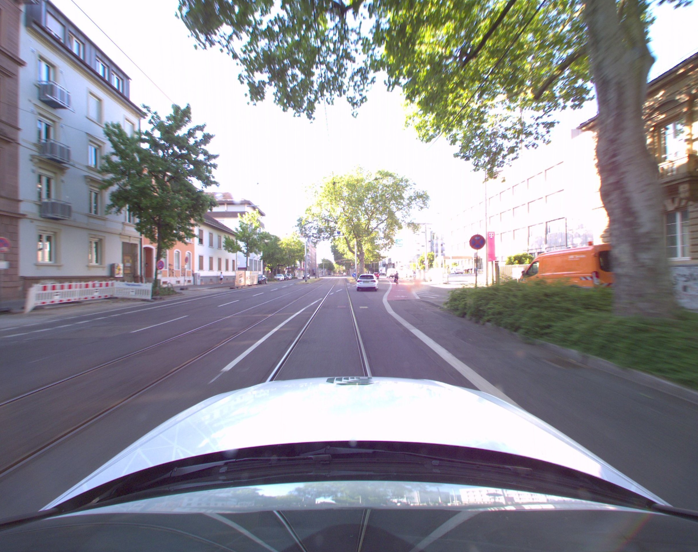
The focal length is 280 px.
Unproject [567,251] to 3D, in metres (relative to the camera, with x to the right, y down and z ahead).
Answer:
(9.55, -1.09, 12.36)

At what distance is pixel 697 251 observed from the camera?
12.2 metres

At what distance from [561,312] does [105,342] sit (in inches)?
407

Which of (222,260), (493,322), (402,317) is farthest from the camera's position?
(222,260)

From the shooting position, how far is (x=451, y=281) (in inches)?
1439

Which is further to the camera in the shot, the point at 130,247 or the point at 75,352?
the point at 130,247

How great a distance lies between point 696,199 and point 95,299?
2945 cm

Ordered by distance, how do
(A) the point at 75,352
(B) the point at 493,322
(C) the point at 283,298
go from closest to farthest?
(A) the point at 75,352 < (B) the point at 493,322 < (C) the point at 283,298

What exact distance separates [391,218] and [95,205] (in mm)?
37330

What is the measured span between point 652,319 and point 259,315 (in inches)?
402

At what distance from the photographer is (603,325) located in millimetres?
4808

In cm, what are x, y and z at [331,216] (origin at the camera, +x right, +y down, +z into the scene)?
(-319, -1054, 4961)

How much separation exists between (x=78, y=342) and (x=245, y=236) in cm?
3329

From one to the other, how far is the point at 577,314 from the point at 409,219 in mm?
47301

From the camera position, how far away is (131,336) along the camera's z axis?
282 inches

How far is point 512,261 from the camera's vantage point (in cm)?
2832

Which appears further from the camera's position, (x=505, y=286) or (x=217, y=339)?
(x=505, y=286)

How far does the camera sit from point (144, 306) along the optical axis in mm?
14470

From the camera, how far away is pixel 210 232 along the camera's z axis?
37654 mm

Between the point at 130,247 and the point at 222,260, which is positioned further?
the point at 222,260

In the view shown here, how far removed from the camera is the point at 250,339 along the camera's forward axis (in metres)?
6.57

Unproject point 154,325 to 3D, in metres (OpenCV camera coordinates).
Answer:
(-6.03, 1.51, 8.63)

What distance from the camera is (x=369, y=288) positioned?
2280cm
